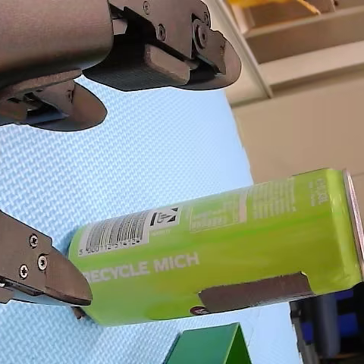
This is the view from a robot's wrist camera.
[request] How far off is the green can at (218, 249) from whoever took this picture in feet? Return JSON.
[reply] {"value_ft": 0.7}
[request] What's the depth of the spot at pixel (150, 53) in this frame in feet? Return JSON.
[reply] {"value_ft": 0.5}
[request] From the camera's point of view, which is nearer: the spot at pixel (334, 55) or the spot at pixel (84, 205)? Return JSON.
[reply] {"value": "spot at pixel (84, 205)"}
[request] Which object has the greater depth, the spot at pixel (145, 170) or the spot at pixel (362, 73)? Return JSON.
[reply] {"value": "spot at pixel (362, 73)"}
